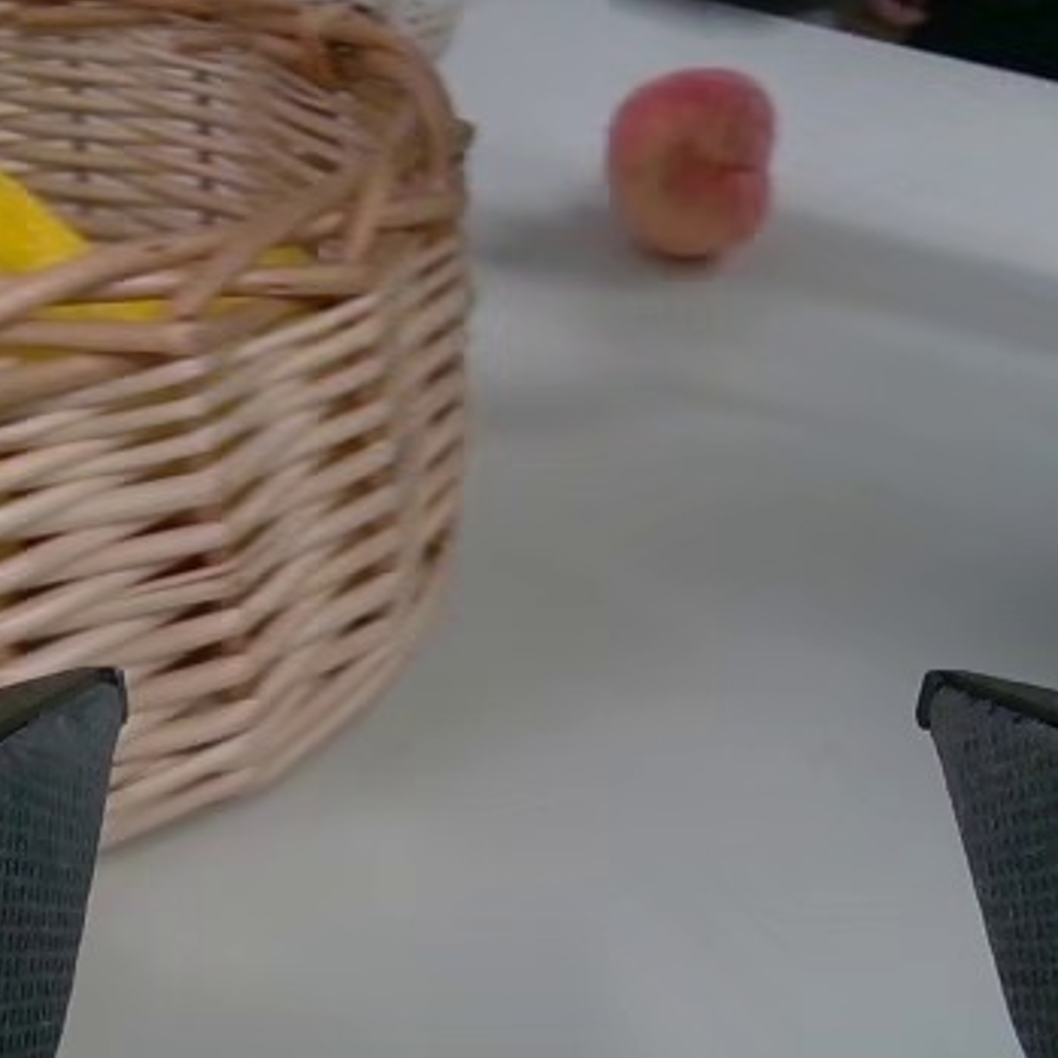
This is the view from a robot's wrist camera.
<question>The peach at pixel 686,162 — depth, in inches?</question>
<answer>15.1 inches.</answer>
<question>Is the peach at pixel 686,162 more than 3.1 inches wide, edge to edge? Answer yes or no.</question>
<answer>No.</answer>
